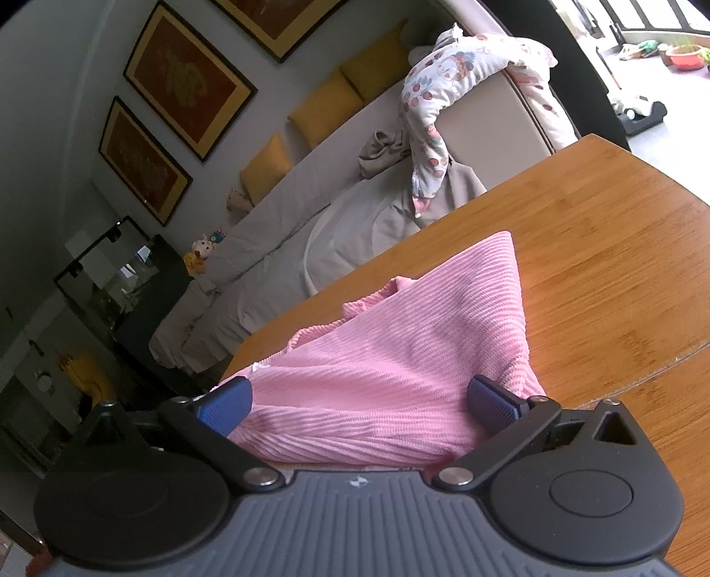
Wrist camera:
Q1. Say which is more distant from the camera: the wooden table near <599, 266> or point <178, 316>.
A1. point <178, 316>

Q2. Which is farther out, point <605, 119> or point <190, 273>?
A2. point <190, 273>

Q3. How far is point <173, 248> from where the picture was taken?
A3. 267 cm

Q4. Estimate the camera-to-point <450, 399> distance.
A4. 14 cm

